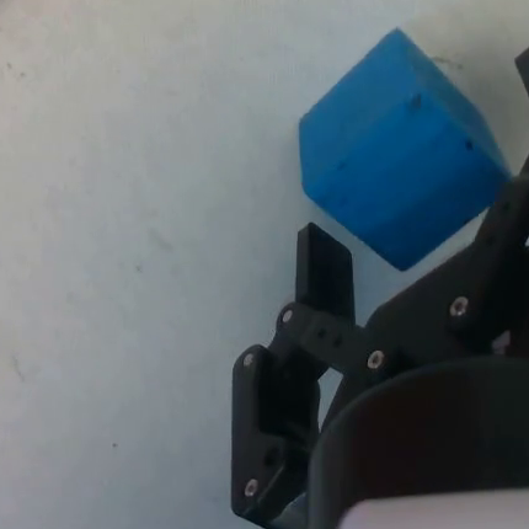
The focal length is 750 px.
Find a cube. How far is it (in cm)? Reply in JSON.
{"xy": [397, 161], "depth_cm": 23.1}
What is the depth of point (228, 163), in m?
0.283
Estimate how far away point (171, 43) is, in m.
0.254
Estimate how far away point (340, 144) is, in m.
0.236
